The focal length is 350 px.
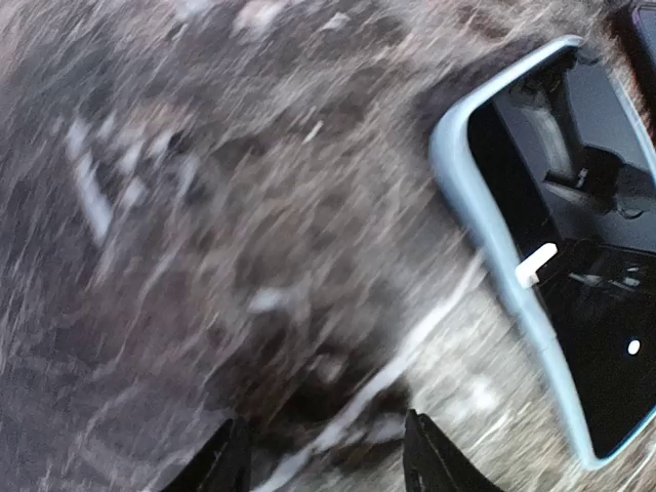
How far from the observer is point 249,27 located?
0.087 m

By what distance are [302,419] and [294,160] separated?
0.074 m

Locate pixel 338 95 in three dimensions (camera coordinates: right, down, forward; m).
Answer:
(0.005, -0.041, 0.090)

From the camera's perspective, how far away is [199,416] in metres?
0.095

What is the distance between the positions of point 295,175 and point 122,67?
65 mm

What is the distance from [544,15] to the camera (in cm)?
9.0

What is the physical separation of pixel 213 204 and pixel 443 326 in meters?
0.073

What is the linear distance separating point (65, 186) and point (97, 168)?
14mm

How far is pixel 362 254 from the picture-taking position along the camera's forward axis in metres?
0.093

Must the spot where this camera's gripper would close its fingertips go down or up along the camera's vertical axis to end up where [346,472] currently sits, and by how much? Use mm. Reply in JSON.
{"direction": "down", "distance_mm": 19}

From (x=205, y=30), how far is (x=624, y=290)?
162 mm

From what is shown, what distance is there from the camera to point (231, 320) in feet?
0.305

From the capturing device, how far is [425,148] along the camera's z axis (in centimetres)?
9.2

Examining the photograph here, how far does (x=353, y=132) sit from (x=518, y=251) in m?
0.055

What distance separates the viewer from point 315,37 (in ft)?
0.289

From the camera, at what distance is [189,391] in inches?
3.69

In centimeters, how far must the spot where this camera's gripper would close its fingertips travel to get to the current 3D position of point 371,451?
1.8

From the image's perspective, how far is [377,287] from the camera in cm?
9.4

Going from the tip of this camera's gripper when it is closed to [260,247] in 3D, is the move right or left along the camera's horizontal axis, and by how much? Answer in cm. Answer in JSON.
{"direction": "left", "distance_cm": 1.8}

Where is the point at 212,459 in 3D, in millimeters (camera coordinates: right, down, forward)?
(-24, 48, 67)

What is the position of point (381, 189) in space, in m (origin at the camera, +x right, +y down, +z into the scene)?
(0.017, -0.016, 0.092)

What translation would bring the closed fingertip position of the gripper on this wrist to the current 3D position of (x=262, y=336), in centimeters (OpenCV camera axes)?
(-1.8, -3.0, 0.1)
